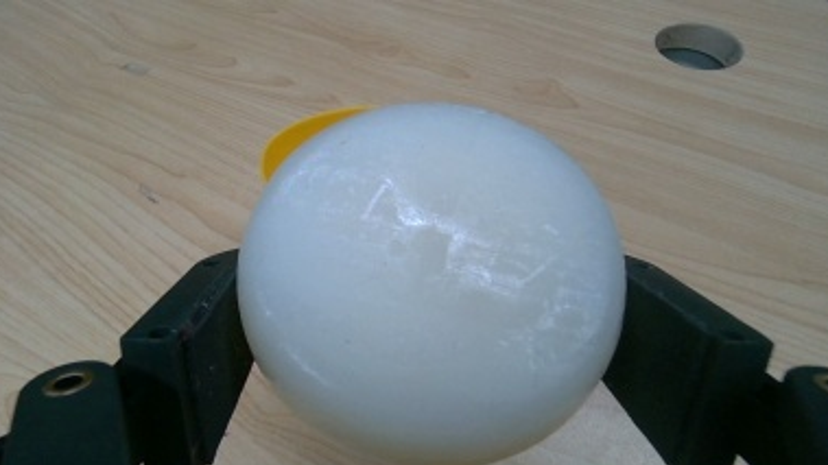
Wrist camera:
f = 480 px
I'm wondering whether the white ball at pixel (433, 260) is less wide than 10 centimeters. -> yep
